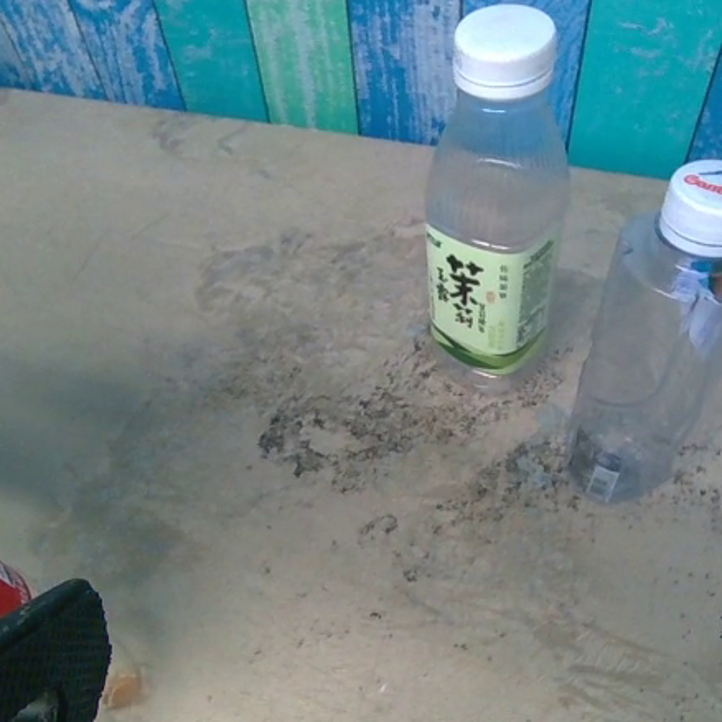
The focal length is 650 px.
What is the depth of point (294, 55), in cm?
56.4
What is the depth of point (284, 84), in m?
0.59
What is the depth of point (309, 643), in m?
0.31
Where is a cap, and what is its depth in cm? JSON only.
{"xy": [501, 42], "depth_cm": 24.5}
